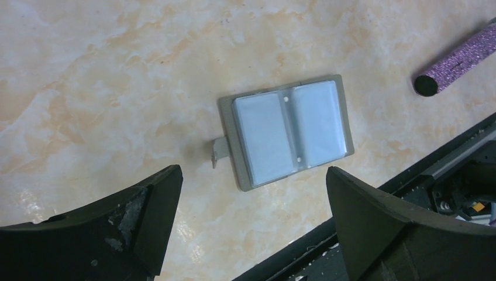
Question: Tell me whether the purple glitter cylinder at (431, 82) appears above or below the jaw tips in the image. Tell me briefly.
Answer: The purple glitter cylinder at (431, 82) appears above the jaw tips in the image.

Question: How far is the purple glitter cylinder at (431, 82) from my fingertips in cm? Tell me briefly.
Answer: 34.5 cm from the fingertips.

